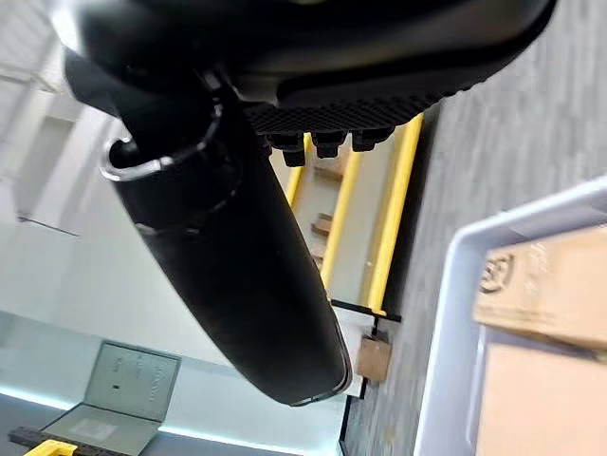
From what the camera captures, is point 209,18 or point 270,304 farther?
point 270,304

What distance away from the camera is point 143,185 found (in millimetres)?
52

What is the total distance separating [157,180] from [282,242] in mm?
29

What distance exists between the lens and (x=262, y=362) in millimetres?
79

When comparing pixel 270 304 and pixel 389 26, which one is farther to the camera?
pixel 270 304

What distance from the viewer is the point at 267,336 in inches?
2.94

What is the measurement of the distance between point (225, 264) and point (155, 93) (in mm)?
35

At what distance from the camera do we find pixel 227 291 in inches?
2.62

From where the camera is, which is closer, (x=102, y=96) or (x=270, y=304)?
(x=102, y=96)

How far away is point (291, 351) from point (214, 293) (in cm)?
2.9

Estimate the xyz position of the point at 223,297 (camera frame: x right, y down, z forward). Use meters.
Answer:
(-0.019, 0.014, 0.067)

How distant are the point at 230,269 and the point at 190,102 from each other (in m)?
0.03

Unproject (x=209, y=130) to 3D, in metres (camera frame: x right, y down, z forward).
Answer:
(-0.017, -0.019, 0.051)

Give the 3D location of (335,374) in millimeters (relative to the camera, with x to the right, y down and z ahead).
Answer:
(10, 45, 93)

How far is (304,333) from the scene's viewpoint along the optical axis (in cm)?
7.8

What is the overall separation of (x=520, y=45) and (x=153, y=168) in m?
0.07

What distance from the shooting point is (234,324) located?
7.1cm

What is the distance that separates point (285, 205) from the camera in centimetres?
7.3

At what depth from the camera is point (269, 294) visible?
0.07 m

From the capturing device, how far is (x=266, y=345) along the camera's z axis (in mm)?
76
